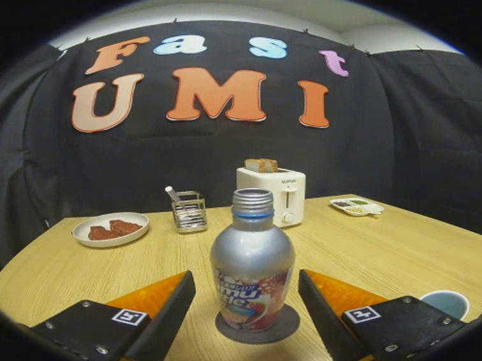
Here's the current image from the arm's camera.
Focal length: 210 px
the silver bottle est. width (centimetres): 6.4
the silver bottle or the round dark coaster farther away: round dark coaster
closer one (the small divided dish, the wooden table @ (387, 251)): wooden table
